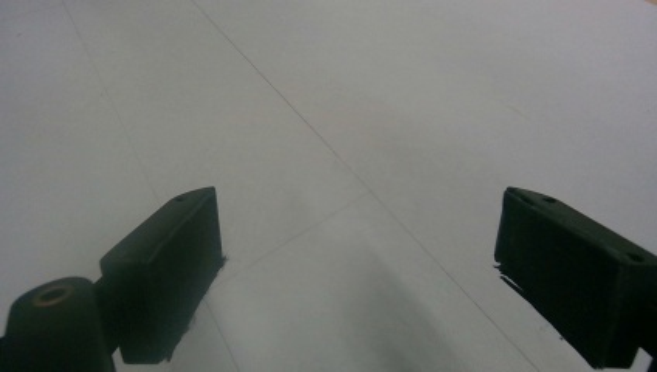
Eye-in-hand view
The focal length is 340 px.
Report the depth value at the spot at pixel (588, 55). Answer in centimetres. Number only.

23.9

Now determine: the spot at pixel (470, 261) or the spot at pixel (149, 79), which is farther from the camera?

spot at pixel (149, 79)

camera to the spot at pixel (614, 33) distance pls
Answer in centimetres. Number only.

25.2

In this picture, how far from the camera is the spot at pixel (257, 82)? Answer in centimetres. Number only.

22.7

